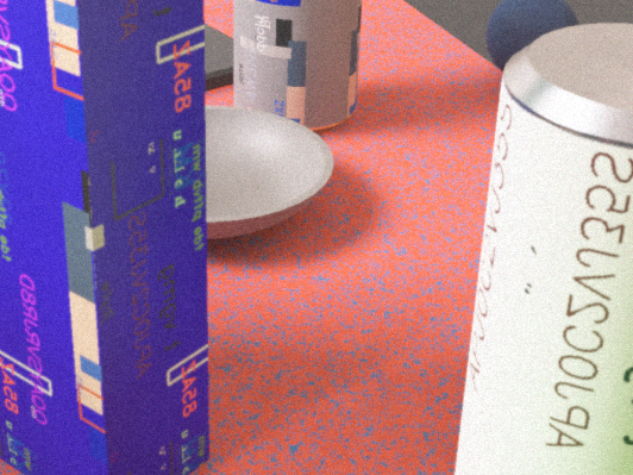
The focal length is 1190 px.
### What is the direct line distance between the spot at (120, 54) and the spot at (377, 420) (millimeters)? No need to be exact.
As the crow flies, the spot at (120, 54) to the spot at (377, 420) is 144 millimeters.

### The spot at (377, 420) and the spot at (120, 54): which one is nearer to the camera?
Of the spot at (120, 54) and the spot at (377, 420), the one nearer the lens is the spot at (120, 54).

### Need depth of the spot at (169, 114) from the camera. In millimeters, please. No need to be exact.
In this image, the depth of the spot at (169, 114) is roughly 260 millimeters.

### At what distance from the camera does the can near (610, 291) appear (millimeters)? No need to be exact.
The can near (610, 291) is at a depth of 215 millimeters.

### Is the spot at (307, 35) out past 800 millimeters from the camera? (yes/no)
No.

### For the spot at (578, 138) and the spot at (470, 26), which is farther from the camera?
As for the spot at (578, 138) and the spot at (470, 26), the farther away is the spot at (470, 26).

